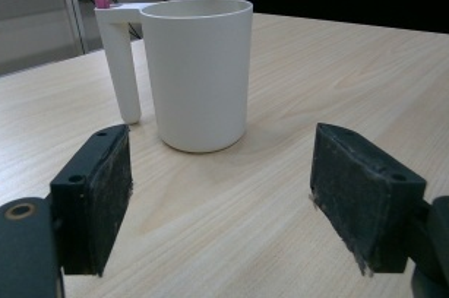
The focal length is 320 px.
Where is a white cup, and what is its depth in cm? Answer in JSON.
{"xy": [196, 29], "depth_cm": 18.3}
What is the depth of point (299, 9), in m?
1.27
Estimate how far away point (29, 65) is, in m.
1.59
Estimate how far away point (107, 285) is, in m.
0.15
